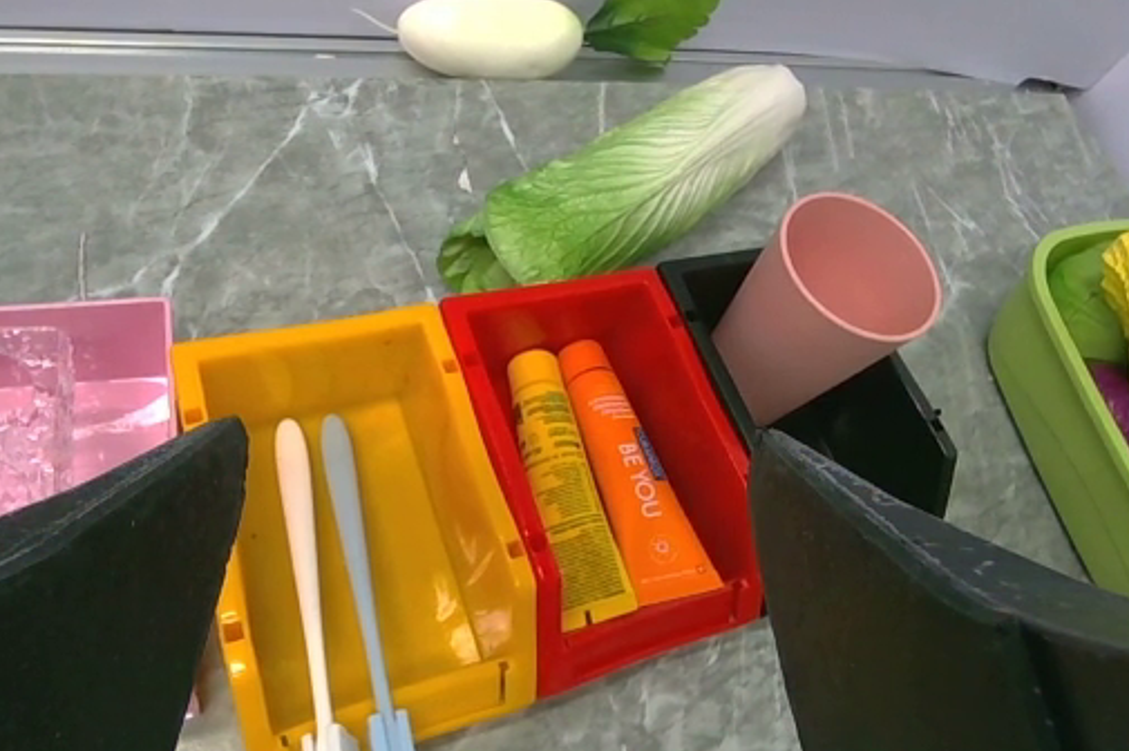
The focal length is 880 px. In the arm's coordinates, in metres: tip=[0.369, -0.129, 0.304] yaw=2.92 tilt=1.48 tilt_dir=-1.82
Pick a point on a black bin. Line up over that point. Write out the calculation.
Black bin: pixel (877, 425)
Going straight down, the gripper lands at: (348, 717)
Error right in the image ≈ 0.271 m
Error up in the image ≈ 0.169 m
Image right, in the arm's axes = (cos(yaw), sin(yaw)) = (cos(2.92), sin(2.92)) = (-0.976, 0.220)
Image up, in the arm's axes = (-sin(yaw), cos(yaw)) = (-0.220, -0.976)
Move = error right × image right + error up × image up = 0.271 × (-0.976, 0.220) + 0.169 × (-0.220, -0.976) = (-0.302, -0.105) m
New position = tip + move = (0.369, -0.129) + (-0.302, -0.105) = (0.067, -0.234) m
Length of the move = √((-0.302)² + (-0.105)²) = 0.320 m
Lined up before moving (within 0.02 m)? 0.320 ≥ 0.02, so no
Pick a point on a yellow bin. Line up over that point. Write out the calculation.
Yellow bin: pixel (454, 588)
Going straight down, the gripper lands at: (348, 717)
Error right in the image ≈ 0.046 m
Error up in the image ≈ 0.069 m
Image right, in the arm's axes = (cos(yaw), sin(yaw)) = (cos(2.92), sin(2.92)) = (-0.976, 0.220)
Image up, in the arm's axes = (-sin(yaw), cos(yaw)) = (-0.220, -0.976)
Move = error right × image right + error up × image up = 0.046 × (-0.976, 0.220) + 0.069 × (-0.220, -0.976) = (-0.060, -0.057) m
New position = tip + move = (0.369, -0.129) + (-0.060, -0.057) = (0.309, -0.186) m
Length of the move = √((-0.060)² + (-0.057)²) = 0.083 m
Lined up before moving (within 0.02 m)? 0.083 ≥ 0.02, so no
